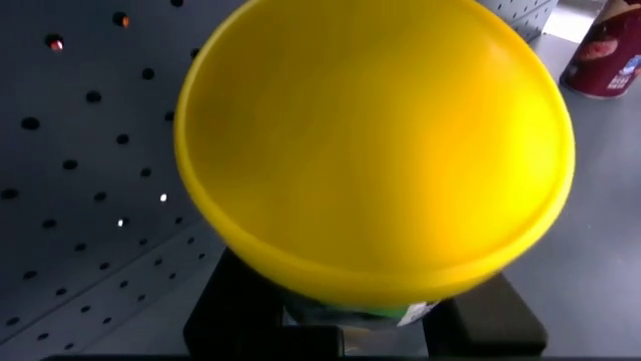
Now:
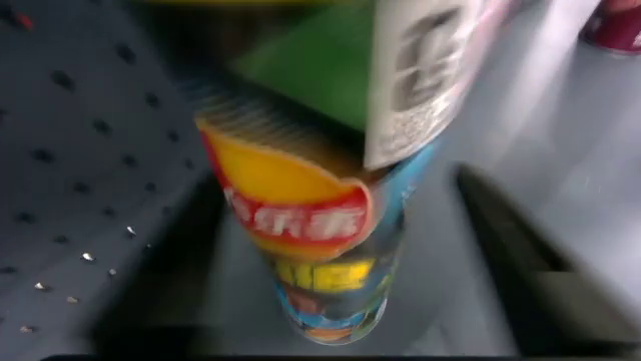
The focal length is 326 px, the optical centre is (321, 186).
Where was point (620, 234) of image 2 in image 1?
[601, 265]
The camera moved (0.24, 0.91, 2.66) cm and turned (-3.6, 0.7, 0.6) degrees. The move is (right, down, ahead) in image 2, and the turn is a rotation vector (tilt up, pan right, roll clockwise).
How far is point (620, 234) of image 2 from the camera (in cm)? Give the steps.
Same point in image 1: (601, 265)
Lens distortion: small
Without the rotation = (601, 265) rotated by (3.6, -0.7, -0.6) degrees = (591, 240)
Shift in x = 591 - 620 = -29 px
Pixels from centre = 591 - 321 = 270 px
Depth = (focal length × move right - pixels from centre × move ahead) / shift = (326 × 0.24 - 270 × 2.66) / (-29) = (78.24 - 718.2) / (-29) = -639.96 / (-29) = 22.1 cm
